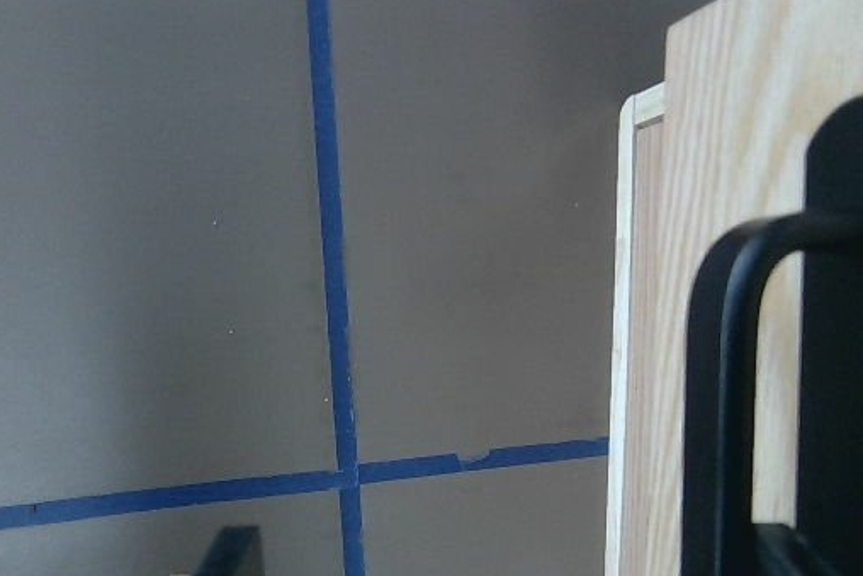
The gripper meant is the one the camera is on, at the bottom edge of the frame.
For the fingers to point straight at the long black metal bar handle at (717, 515), how much horizontal and vertical travel is needed?
A. 0.036 meters right, 0.017 meters up B. 0.036 meters left, 0.017 meters up
-> A
Say the depth of the long black metal bar handle at (717, 515).
A. 0.135 meters B. 0.067 meters C. 0.095 meters D. 0.191 meters
-> A
